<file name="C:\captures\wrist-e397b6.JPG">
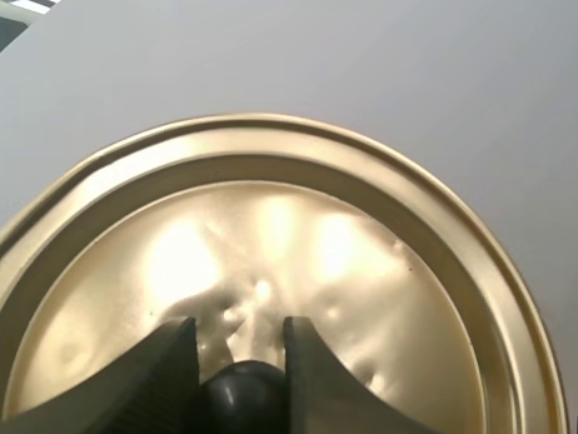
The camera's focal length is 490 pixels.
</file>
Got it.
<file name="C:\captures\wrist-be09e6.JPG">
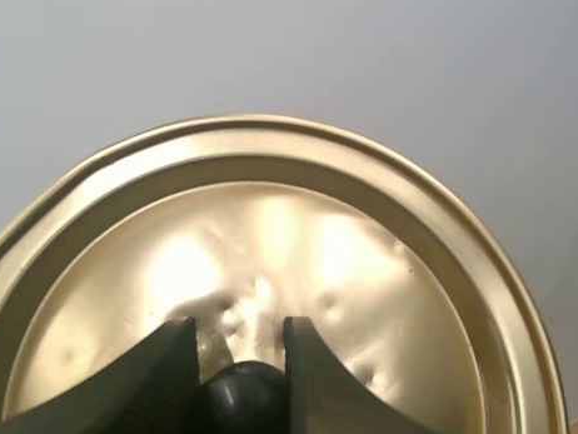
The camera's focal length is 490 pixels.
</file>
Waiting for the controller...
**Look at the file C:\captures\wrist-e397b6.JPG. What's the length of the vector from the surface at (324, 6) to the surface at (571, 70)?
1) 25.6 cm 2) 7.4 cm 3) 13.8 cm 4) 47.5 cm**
1)

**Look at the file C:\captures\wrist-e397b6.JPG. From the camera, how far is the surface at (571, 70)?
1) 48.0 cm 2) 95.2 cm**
1)

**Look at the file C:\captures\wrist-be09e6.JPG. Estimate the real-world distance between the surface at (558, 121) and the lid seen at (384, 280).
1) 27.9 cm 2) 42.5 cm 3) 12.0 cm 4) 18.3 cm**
2)

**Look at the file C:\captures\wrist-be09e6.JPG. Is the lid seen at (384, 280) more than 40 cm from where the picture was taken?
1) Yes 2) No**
2)

